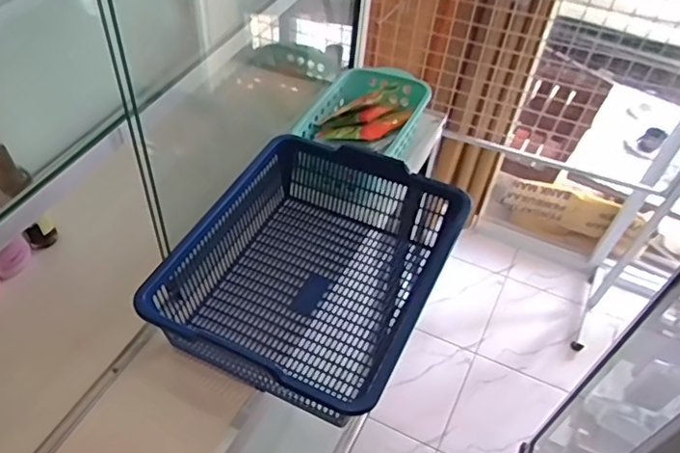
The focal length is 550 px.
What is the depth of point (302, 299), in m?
0.596
